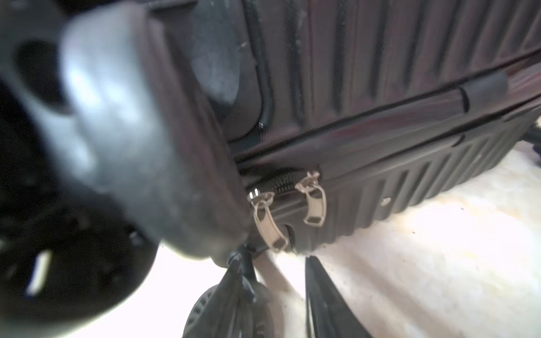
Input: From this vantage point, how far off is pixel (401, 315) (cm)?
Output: Roughly 14.7 cm
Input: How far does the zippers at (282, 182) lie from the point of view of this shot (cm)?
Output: Roughly 9.8 cm
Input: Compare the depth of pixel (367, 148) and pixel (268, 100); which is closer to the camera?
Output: Pixel (268, 100)
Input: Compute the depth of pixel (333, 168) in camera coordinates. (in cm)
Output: Roughly 10.5 cm
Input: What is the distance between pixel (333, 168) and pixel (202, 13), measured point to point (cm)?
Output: Roughly 8.6 cm
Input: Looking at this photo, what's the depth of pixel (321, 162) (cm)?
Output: Roughly 9.9 cm
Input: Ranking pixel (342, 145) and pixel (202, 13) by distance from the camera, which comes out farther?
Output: Pixel (342, 145)
